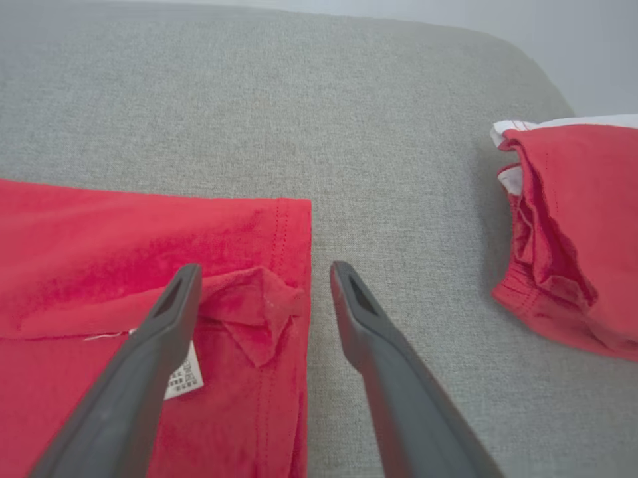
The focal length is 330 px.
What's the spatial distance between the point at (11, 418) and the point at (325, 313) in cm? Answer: around 14.9 centimetres
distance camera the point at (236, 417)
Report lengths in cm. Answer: around 13.7 centimetres
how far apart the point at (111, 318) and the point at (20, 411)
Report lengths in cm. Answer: around 5.4 centimetres
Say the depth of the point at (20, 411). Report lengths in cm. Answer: around 11.7 centimetres
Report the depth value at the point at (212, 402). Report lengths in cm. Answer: around 13.8 centimetres
